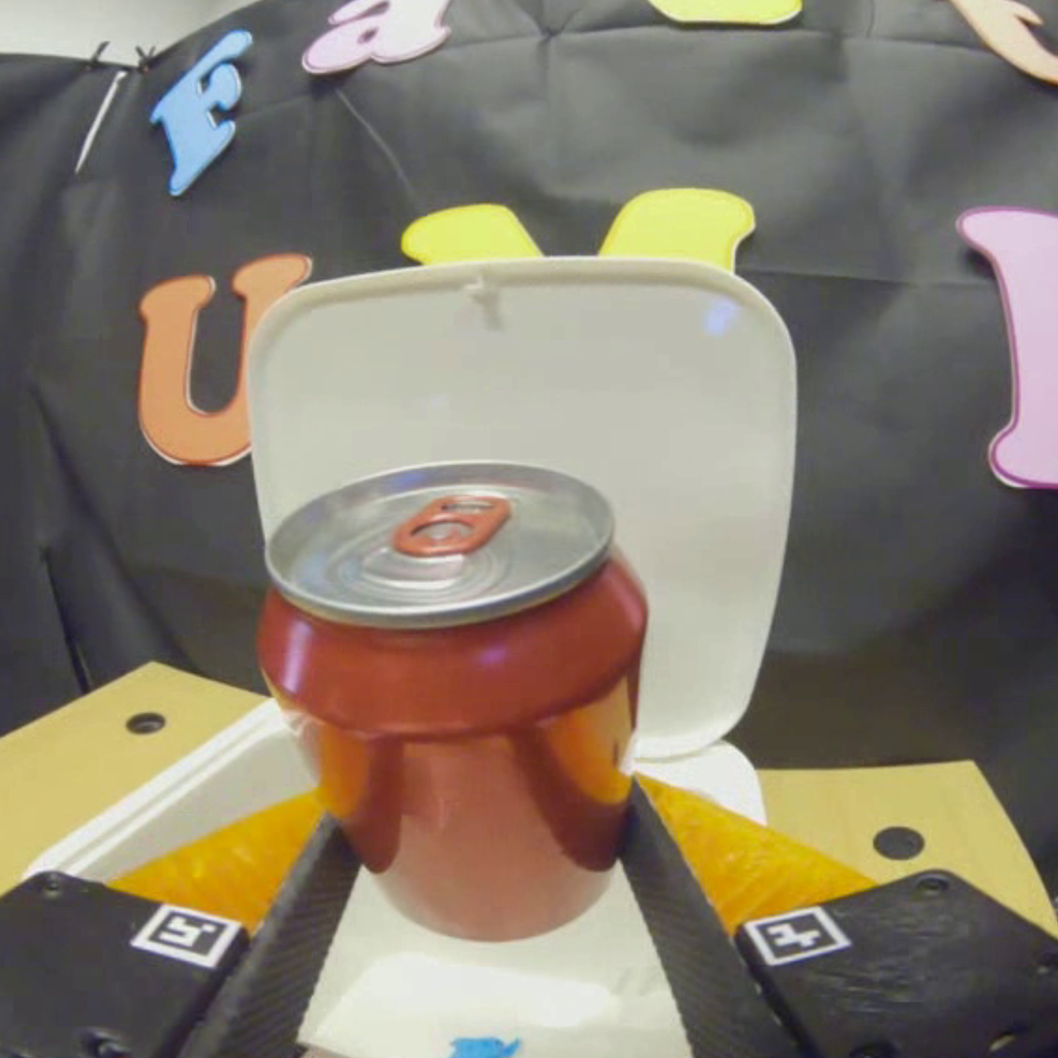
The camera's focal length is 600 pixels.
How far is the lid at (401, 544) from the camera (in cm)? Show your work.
Physical size ≈ 5.3 cm
Opposite edges: (267, 544), (609, 544)
Size in the image = 609 − 267 = 342 px
Distance = focal length × physical size / size in the image = 600 × 5.3 / 342 = 9.3 cm
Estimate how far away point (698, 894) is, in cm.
8.1
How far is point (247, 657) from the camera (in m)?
0.76
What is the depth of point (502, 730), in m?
0.08
